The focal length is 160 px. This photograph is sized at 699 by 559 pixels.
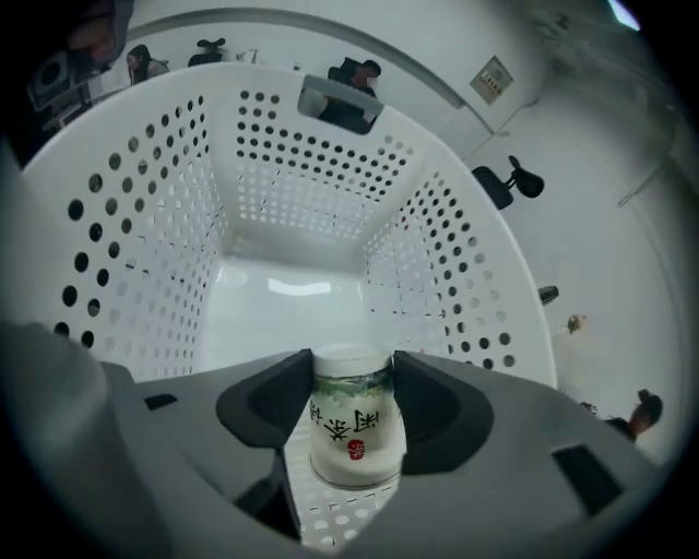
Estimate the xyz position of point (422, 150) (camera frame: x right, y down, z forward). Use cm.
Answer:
(8.1, -14.9, 16.1)

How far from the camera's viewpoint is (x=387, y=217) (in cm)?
24.2

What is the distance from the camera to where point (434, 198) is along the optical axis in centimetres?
16.8

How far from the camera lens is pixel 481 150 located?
182.1 cm

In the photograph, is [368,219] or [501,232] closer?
[501,232]

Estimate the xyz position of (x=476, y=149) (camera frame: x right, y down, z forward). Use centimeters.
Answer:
(194.1, -199.1, 186.2)

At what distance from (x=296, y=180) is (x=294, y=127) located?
0.07 m

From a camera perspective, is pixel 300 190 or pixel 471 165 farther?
pixel 471 165

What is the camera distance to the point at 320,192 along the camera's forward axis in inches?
8.35

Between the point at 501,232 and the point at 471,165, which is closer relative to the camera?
the point at 501,232

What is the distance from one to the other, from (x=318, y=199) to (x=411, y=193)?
129mm

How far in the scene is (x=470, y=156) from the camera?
6.571ft

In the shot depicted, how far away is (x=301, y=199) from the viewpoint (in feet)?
0.72

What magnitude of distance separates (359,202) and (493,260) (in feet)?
0.60

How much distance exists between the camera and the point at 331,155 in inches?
6.69

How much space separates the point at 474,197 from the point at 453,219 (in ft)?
0.10

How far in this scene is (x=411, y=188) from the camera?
199mm
